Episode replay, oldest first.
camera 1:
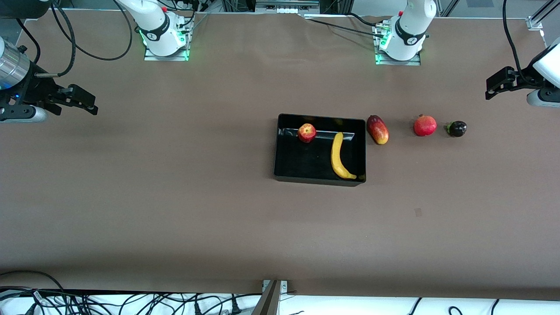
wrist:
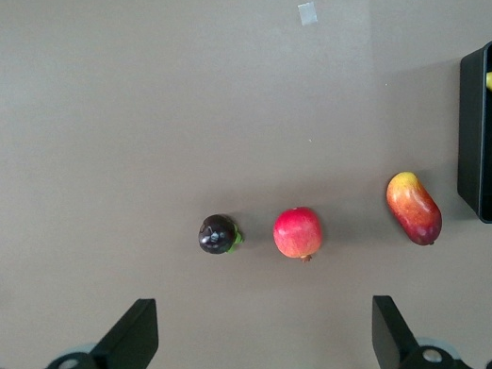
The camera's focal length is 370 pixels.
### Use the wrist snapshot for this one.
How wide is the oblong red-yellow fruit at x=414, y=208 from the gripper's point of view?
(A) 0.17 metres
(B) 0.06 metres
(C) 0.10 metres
(B)

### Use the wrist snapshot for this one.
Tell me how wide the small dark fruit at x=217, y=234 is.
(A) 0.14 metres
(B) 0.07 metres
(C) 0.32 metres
(B)

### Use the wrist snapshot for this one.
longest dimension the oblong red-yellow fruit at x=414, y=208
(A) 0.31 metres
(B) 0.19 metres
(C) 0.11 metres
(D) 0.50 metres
(C)

